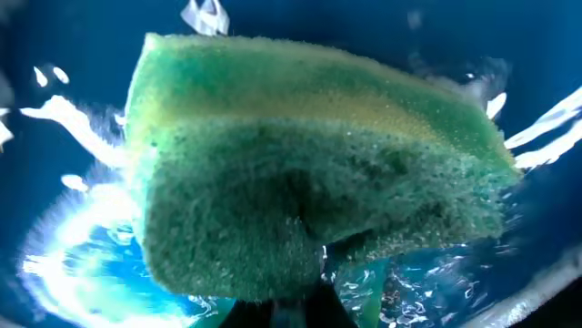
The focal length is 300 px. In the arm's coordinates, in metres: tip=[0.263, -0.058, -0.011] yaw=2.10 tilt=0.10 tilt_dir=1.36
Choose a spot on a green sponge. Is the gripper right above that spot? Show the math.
Green sponge: at (302, 150)
Going straight down, the gripper lands at: (288, 269)
Gap right in the picture ≈ 0.001 m
Gap up in the picture ≈ 0.050 m
Picture right, in the arm's axes = (cos(yaw), sin(yaw)) = (cos(2.10), sin(2.10)) = (-0.505, 0.863)
Picture up, in the arm's axes = (-sin(yaw), cos(yaw)) = (-0.863, -0.505)
Move = gap right · picture right + gap up · picture up = 0.001 · (-0.505, 0.863) + 0.050 · (-0.863, -0.505) = (-0.044, -0.024) m
Target = tip + move = (0.263, -0.058) + (-0.044, -0.024) = (0.219, -0.082) m
Length of the move = √((-0.044)² + (-0.024)²) = 0.050 m
Lined up (within 0.02 m)? 0.050 ≥ 0.02, so no
